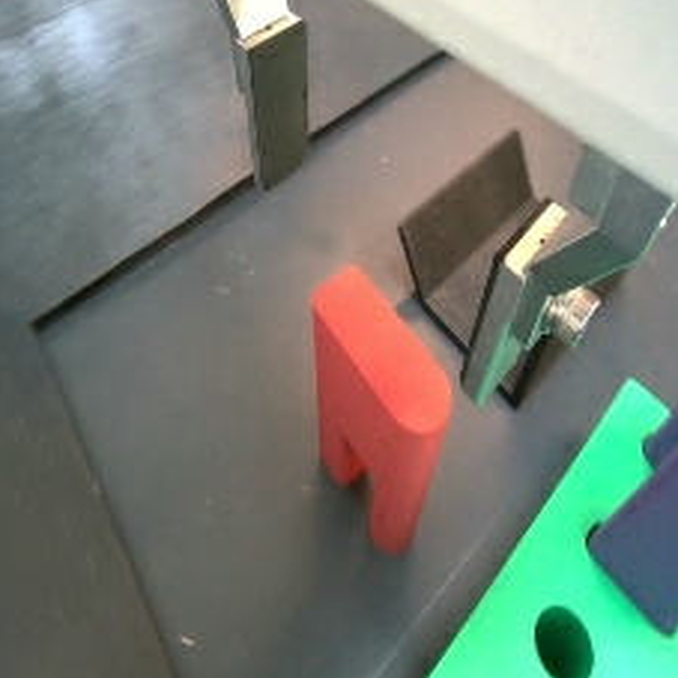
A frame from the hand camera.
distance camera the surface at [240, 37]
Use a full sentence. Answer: In this image, the depth of the surface at [240, 37] is roughly 0.131 meters.
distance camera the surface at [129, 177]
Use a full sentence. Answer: In this image, the depth of the surface at [129, 177] is roughly 0.318 meters.
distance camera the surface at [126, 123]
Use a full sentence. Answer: In this image, the depth of the surface at [126, 123] is roughly 0.317 meters.
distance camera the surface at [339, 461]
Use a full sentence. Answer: In this image, the depth of the surface at [339, 461] is roughly 0.241 meters.
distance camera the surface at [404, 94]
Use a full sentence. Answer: In this image, the depth of the surface at [404, 94] is roughly 0.421 meters.
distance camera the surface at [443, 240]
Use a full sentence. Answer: In this image, the depth of the surface at [443, 240] is roughly 0.310 meters.
